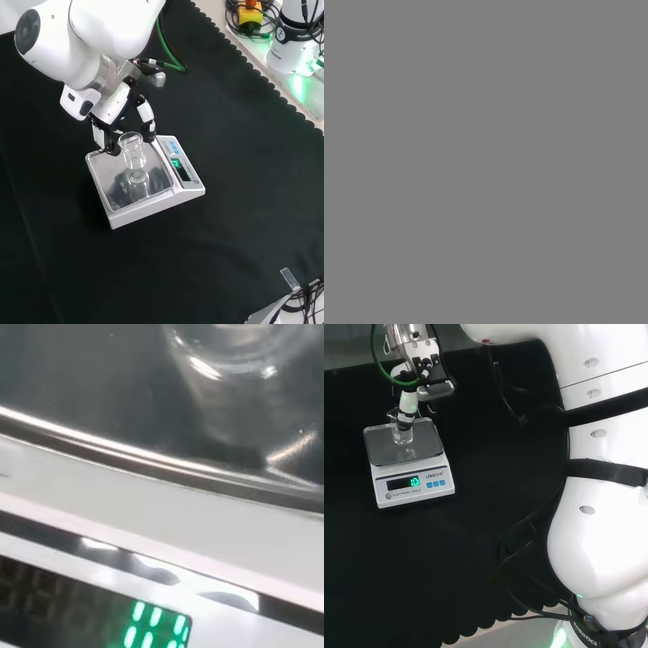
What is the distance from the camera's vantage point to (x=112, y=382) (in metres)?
0.208

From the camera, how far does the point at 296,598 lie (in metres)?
0.205

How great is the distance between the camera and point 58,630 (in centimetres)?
23.1

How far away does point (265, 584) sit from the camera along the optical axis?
207 mm

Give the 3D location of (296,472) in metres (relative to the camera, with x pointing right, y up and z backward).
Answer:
(0.032, 0.003, -0.194)

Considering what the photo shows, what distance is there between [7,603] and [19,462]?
40mm

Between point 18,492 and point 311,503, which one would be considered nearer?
point 311,503

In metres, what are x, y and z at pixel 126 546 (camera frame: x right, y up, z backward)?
(-0.009, -0.016, -0.216)

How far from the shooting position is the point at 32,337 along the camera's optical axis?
0.214 m

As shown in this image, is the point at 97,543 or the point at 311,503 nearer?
the point at 311,503

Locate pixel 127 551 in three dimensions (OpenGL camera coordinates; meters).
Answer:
(-0.009, -0.017, -0.217)

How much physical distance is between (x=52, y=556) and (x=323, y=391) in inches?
3.35

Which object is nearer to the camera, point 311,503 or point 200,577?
point 311,503

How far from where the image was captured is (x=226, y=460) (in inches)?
7.75

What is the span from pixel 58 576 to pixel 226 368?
73 mm

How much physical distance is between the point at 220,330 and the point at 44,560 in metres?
0.078

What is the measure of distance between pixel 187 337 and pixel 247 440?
0.032 m

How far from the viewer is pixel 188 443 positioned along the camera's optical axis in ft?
0.657

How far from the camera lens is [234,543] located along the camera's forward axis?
20.8 centimetres

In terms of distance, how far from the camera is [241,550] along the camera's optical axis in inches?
8.17

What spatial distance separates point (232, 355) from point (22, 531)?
0.074 meters
